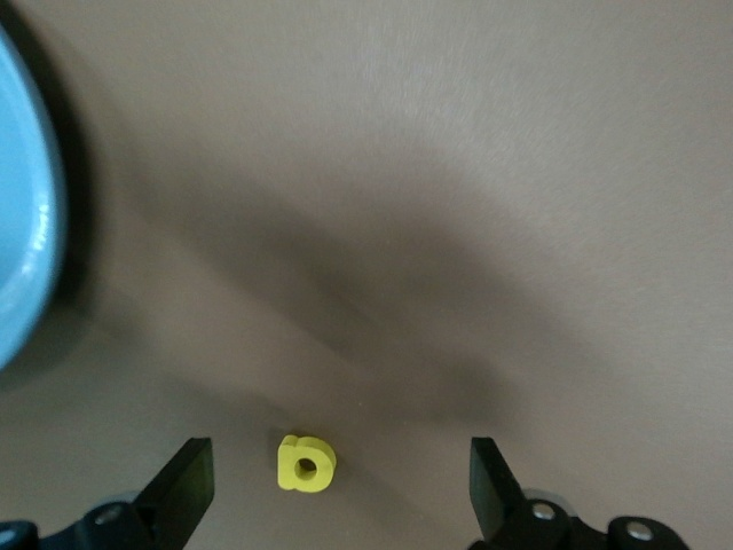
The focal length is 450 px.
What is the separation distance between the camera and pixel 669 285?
6.75 inches

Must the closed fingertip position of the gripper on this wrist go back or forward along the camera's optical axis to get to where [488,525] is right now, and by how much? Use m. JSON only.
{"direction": "back", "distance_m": 0.040}

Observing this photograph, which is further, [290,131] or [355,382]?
[355,382]

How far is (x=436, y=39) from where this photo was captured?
6.13 inches

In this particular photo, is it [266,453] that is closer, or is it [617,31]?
[617,31]

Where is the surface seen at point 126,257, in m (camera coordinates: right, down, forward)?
(-0.102, -0.010, 0.185)

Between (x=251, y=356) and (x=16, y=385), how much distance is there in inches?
4.55

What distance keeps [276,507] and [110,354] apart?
106mm

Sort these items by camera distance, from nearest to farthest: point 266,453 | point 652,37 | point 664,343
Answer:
point 652,37, point 664,343, point 266,453

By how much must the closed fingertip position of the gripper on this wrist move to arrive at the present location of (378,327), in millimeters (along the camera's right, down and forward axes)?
(14, -43, 21)

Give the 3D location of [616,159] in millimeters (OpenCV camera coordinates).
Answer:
(90, -44, 161)

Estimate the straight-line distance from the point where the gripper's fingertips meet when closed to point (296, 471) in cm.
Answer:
5.1

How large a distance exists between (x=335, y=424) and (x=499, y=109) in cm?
14.6

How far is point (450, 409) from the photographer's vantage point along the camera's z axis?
0.19 metres

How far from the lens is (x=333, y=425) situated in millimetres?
199

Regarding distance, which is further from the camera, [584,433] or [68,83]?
[584,433]

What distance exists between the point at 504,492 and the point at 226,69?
0.17 meters

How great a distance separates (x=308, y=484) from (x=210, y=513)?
0.06 metres

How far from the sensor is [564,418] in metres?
0.19

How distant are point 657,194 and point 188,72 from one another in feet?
0.59

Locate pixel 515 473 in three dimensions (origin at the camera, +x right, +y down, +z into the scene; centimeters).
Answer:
(6.5, 8.7, 19.8)

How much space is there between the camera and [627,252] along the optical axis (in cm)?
16.9

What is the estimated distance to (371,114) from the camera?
0.16m

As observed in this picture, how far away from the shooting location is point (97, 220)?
18.2 centimetres

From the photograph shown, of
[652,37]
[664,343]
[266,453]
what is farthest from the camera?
[266,453]

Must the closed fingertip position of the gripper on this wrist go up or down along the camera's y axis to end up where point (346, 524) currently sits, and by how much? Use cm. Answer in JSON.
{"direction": "down", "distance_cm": 5.5}

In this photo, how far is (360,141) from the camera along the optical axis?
167 millimetres
